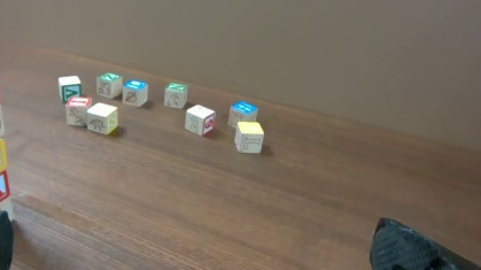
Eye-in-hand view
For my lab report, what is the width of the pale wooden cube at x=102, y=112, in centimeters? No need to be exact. Roughly 4 cm.
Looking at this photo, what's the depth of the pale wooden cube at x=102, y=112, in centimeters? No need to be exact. Roughly 49 cm.
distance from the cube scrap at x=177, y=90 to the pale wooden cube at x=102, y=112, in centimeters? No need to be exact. Roughly 13 cm.
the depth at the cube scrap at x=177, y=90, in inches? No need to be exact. Roughly 23 in.
